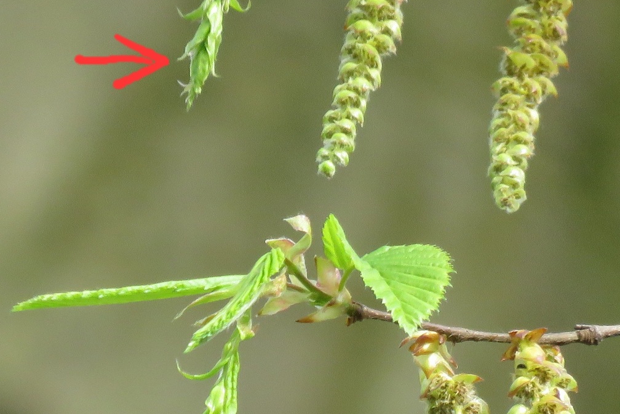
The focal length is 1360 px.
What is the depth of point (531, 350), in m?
0.170
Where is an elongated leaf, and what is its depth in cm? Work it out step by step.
Pixel: (137, 292)
Opposite edges: (13, 308), (239, 282)
Size in the image = sqrt((239 - 13)^2 + (308 - 282)^2) = 227 px
Real size ≈ 2.7 cm
Distance = focal length * real size / size in the image = 1360 * 2.7 / 227 = 16.2 cm
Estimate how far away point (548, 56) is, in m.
0.171
